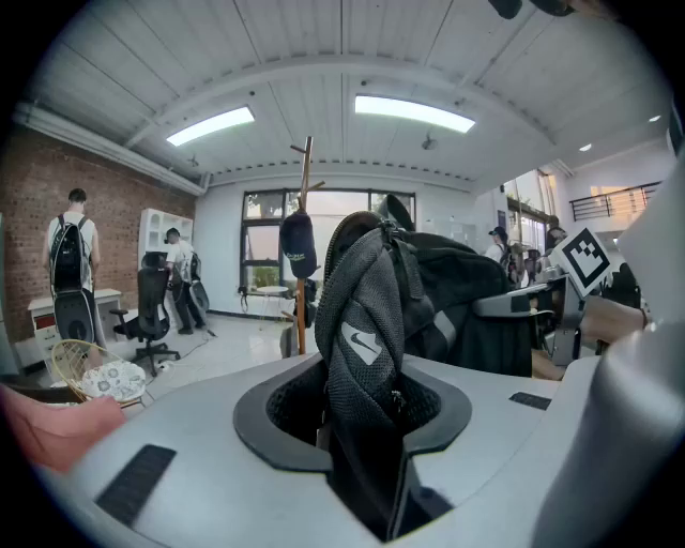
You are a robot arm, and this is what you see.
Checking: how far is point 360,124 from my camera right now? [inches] 63.6
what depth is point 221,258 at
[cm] 276.4
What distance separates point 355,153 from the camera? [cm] 225.4
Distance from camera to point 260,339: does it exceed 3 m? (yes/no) no
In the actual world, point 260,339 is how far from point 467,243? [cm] 356.7
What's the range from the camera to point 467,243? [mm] 2347
